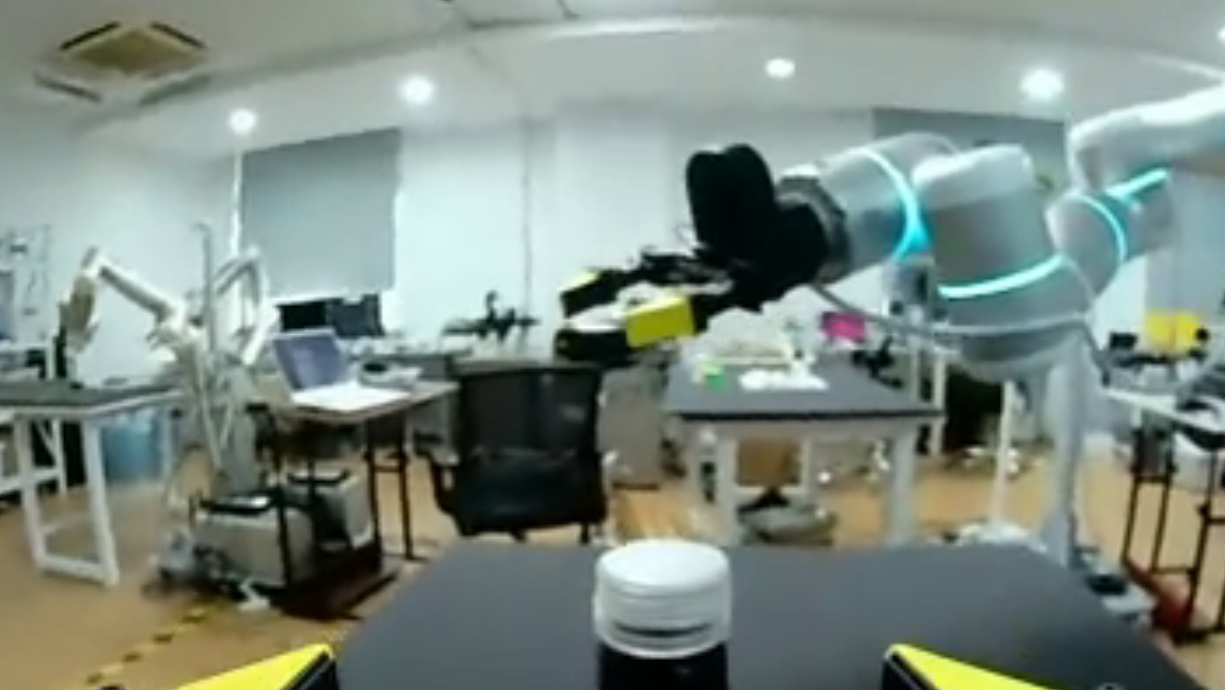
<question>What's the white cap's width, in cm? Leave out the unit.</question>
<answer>3.7</answer>
